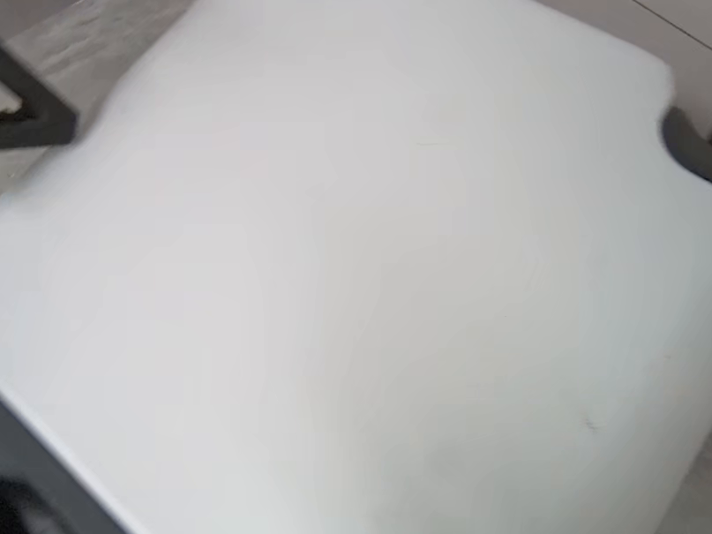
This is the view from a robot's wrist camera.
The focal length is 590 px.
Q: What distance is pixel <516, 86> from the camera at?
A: Close to 11.0 in.
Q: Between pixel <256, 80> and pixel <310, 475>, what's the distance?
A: Around 6.9 in, point to point.
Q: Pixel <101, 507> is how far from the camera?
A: Roughly 7.6 in.
